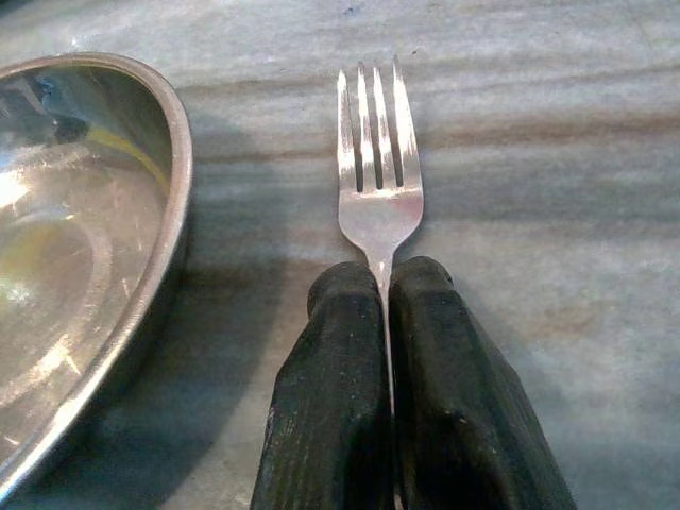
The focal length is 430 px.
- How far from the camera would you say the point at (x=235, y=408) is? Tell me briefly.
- Seen from the camera, the point at (x=235, y=408) lies at a depth of 9.7 centimetres.
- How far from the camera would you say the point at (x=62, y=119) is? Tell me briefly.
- Seen from the camera, the point at (x=62, y=119) lies at a depth of 14.8 centimetres.
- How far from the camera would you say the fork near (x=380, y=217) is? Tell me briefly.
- Seen from the camera, the fork near (x=380, y=217) lies at a depth of 11.3 centimetres.
